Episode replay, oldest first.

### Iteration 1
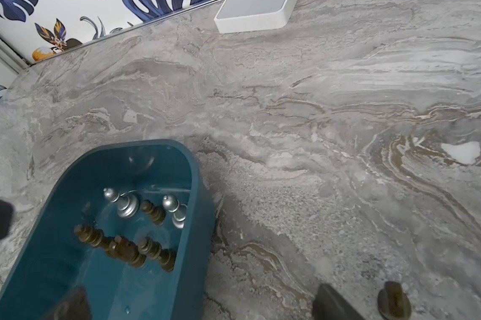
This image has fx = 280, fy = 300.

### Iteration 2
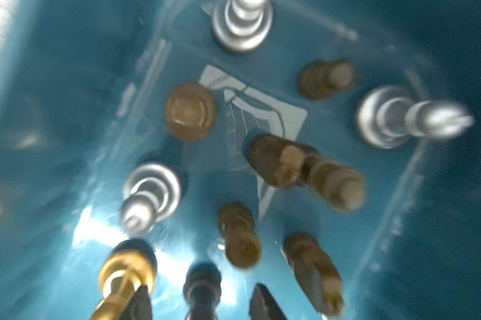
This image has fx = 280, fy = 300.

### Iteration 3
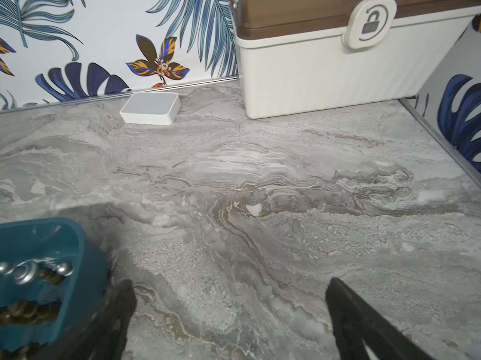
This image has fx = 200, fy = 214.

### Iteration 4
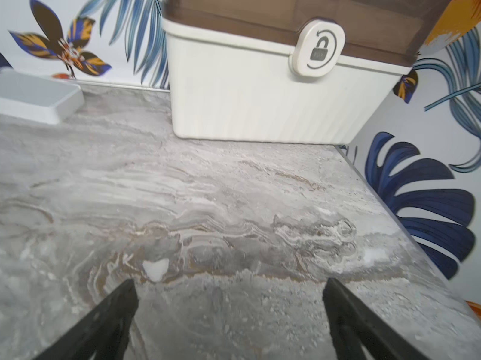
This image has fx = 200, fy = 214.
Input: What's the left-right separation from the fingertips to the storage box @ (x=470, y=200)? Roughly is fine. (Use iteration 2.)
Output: 4 in to the right
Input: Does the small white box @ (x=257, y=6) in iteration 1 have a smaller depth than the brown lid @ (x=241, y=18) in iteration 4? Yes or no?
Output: no
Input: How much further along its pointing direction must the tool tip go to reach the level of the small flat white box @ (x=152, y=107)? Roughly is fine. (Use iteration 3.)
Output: 14 in
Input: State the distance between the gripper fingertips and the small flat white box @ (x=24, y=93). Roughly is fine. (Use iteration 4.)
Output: 14 in
